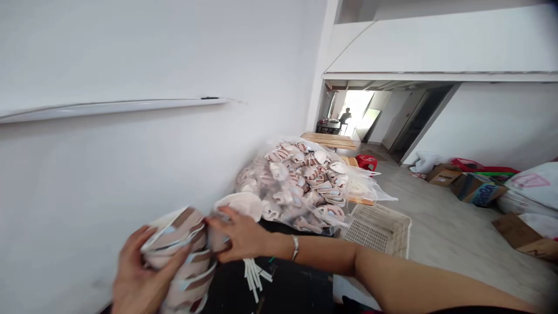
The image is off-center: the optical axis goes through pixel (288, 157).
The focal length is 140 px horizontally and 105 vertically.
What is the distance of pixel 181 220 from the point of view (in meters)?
0.259

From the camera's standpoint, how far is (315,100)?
2229mm

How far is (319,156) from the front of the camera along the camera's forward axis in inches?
38.03

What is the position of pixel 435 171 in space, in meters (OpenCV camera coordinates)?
(2.780, 0.355, 2.601)

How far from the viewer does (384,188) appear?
2.609 meters

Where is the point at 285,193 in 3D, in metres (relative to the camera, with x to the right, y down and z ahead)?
(-0.012, 0.210, 0.608)

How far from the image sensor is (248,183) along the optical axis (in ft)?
2.255

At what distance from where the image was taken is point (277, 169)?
66.4cm

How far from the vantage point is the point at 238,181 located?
77.7cm

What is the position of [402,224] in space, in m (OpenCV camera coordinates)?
(1.123, 0.873, 1.350)

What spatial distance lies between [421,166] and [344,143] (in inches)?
86.84

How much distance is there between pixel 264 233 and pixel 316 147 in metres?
0.771

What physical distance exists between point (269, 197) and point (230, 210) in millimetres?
376

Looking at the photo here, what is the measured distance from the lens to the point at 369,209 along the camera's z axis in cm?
150.0

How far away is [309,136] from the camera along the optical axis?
220.9cm

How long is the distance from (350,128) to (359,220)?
286.74 inches

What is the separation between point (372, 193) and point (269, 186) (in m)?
0.633
